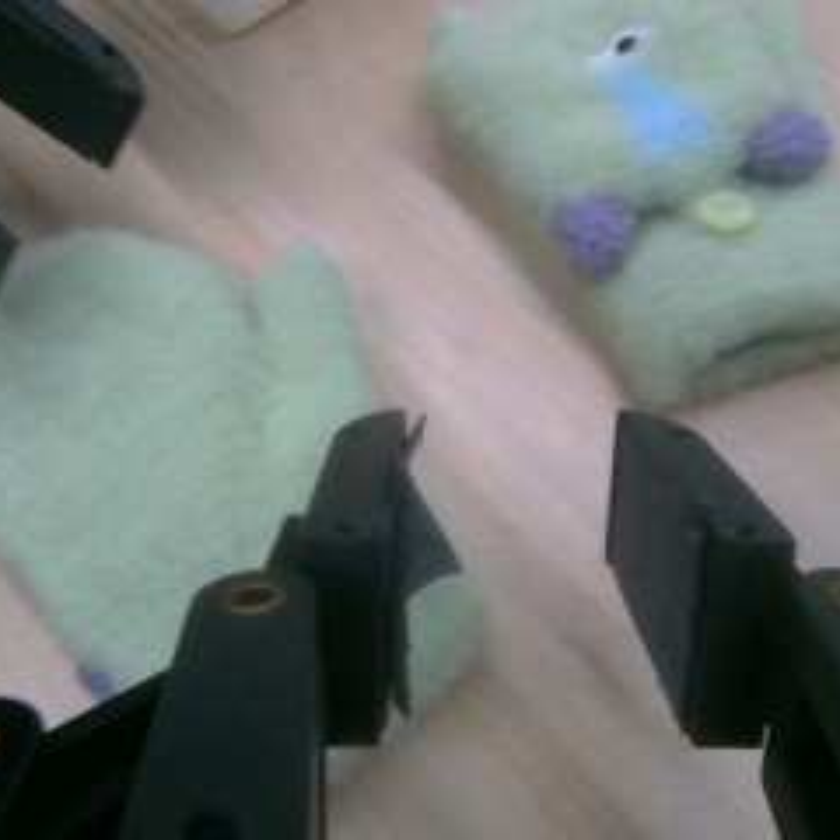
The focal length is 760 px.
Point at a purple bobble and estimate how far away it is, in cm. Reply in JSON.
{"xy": [792, 141], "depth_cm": 14.7}
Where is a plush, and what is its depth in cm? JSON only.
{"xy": [635, 113], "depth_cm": 15.1}
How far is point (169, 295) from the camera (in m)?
0.15
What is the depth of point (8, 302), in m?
0.15
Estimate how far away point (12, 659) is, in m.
0.14
